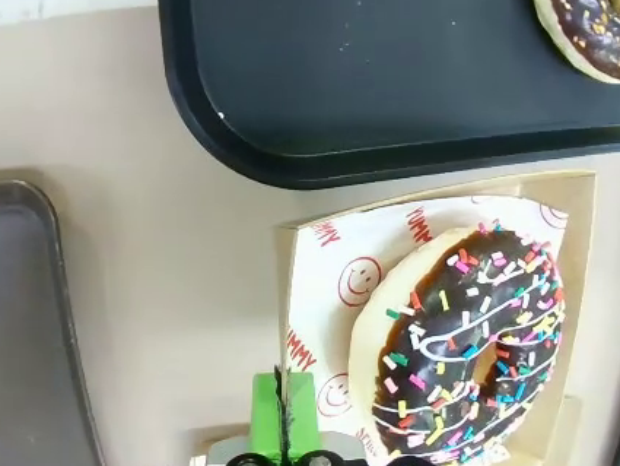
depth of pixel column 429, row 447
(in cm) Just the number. 15.5
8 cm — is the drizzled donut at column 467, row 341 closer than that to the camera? no
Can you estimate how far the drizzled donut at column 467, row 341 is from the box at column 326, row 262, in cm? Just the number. 4.7
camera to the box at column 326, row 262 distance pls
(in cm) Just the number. 14.2
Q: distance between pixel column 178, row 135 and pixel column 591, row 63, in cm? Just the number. 24.5
